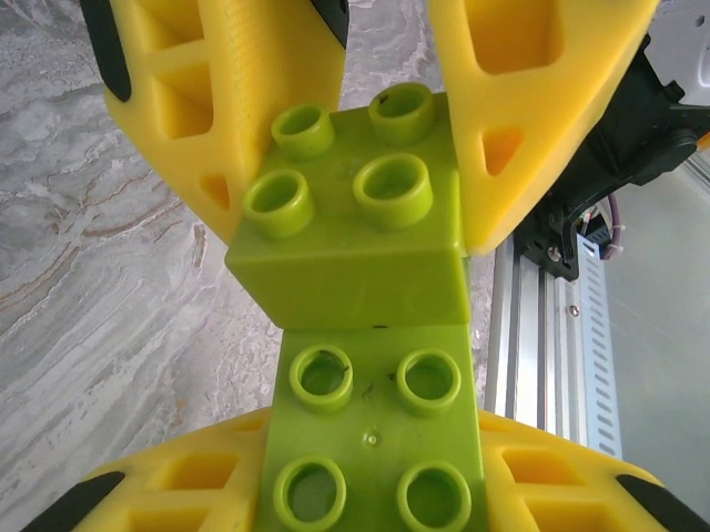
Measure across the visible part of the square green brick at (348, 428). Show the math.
Physical span ≈ 3.0 cm
Edge pixels: (269, 429), (477, 427)
Span in the image = √((477 − 269)² + (429 − 427)²) = 208 px
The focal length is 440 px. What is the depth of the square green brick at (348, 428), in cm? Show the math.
Depth = focal length × physical span / span in the image = 440 × 3.0 / 208 = 6.3 cm
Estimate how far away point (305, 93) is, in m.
0.09
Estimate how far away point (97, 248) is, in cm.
19.3
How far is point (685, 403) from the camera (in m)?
0.40
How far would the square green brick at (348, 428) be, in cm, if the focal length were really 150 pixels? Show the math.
Depth = focal length × physical span / span in the image = 150 × 3.0 / 208 = 2.2 cm
